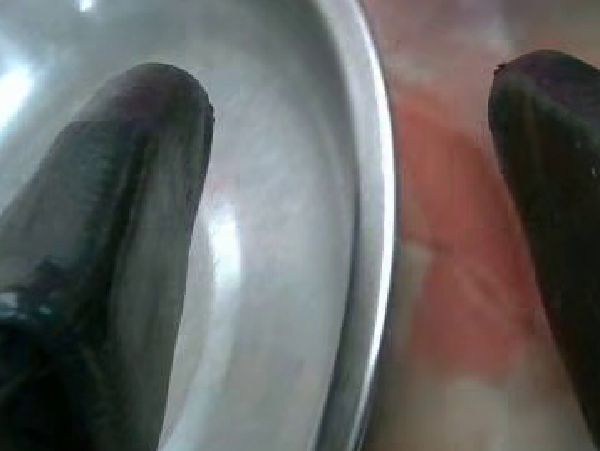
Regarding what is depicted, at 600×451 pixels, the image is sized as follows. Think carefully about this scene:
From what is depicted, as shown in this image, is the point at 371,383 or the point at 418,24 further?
the point at 418,24

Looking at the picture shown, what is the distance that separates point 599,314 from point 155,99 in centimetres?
5.7

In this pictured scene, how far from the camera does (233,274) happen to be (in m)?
0.134

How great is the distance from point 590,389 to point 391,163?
3.6cm

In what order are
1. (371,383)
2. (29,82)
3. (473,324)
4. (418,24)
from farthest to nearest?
(29,82)
(418,24)
(473,324)
(371,383)

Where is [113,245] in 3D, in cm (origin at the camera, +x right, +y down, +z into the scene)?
(-1.7, 0.2, 6.1)

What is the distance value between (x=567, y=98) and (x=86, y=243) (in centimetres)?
5.5

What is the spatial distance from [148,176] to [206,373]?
6.7 cm

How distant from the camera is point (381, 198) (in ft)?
0.259

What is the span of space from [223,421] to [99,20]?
11.9 cm

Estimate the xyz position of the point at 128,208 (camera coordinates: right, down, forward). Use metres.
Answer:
(-0.016, -0.002, 0.065)

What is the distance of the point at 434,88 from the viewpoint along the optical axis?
0.123 meters

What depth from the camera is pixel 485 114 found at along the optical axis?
0.114 metres

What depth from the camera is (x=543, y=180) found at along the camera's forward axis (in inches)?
3.26

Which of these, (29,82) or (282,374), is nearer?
(282,374)

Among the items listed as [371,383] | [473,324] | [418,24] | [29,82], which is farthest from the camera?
[29,82]

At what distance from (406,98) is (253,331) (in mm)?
52

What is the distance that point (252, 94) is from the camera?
150 mm

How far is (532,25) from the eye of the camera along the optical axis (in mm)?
116

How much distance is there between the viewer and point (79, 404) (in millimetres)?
63

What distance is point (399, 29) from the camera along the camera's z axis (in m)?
0.133

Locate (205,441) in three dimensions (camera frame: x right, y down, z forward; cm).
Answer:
(-1.7, 3.9, 12.4)
